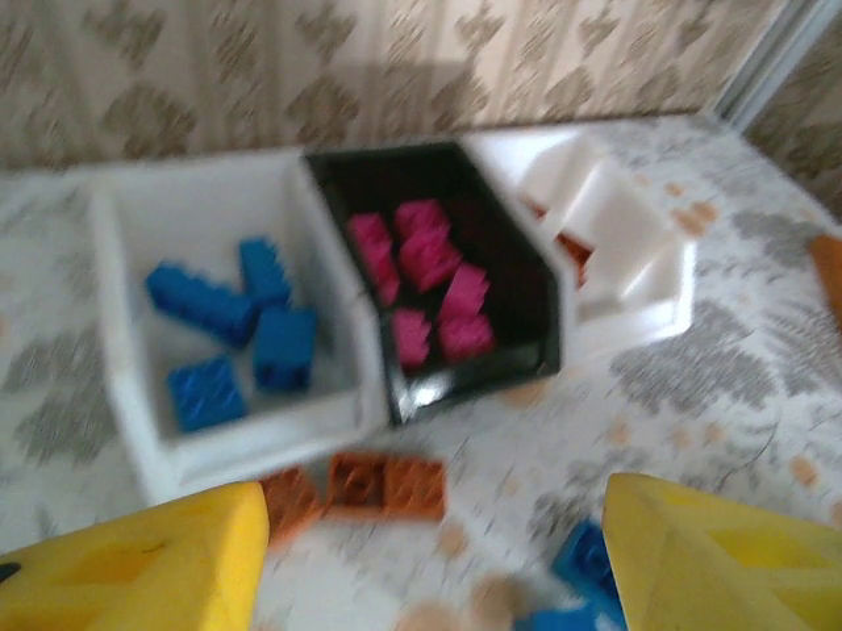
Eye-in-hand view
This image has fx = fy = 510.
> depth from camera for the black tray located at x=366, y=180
36.0cm.
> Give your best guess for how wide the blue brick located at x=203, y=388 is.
3.1cm.
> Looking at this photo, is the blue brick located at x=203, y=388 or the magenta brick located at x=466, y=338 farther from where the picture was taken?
The magenta brick.
